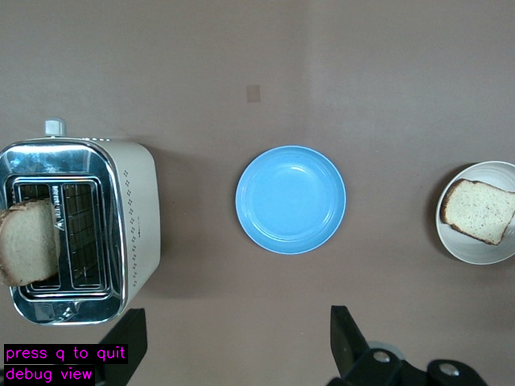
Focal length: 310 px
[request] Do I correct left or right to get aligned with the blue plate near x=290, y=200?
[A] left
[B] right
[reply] [B] right
